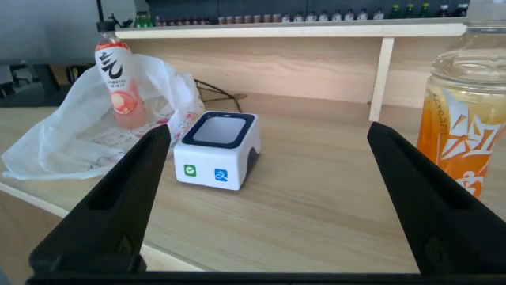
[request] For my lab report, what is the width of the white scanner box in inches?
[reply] 5.0
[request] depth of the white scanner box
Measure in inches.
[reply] 13.4
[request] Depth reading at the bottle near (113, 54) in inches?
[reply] 19.8
